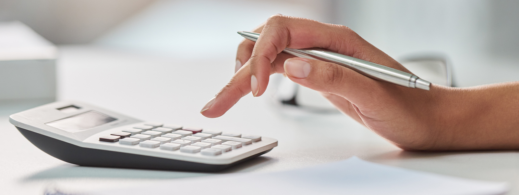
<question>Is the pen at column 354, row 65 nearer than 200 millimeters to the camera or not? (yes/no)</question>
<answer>No</answer>
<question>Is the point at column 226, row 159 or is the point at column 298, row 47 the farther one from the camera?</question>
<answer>The point at column 298, row 47</answer>
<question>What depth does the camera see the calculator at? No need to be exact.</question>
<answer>330 millimeters</answer>
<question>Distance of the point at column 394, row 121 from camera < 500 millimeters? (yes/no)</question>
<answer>Yes</answer>
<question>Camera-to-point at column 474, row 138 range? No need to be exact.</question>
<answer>373 millimeters</answer>
